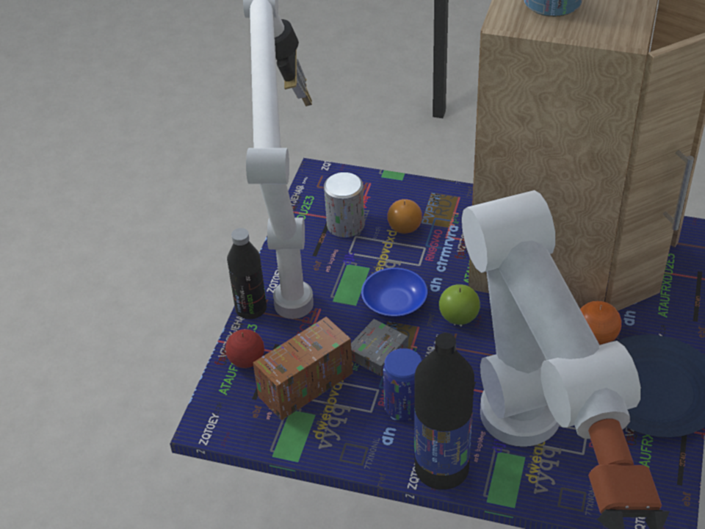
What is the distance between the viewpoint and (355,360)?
2027 millimetres

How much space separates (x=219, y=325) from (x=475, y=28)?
1623 mm

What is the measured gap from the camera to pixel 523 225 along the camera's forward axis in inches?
67.73

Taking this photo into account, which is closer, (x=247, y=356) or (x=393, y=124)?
(x=247, y=356)

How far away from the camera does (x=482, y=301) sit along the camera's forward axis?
6.965 feet

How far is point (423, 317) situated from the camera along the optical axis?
6.896 feet

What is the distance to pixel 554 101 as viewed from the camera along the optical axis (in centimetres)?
179.4

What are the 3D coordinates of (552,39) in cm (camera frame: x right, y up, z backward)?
(29.8, 33.5, -172.7)

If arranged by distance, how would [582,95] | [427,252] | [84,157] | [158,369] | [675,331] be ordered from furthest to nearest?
[84,157], [158,369], [427,252], [675,331], [582,95]

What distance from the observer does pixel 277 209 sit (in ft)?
6.097

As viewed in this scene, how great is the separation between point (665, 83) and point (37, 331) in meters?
2.061

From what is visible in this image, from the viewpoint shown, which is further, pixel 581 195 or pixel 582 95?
pixel 581 195

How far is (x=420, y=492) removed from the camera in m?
1.840

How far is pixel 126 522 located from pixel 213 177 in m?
1.254

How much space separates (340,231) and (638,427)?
0.686 metres

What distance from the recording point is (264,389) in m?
1.940

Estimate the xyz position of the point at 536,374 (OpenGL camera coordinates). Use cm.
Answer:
(29.0, -17.3, -182.4)
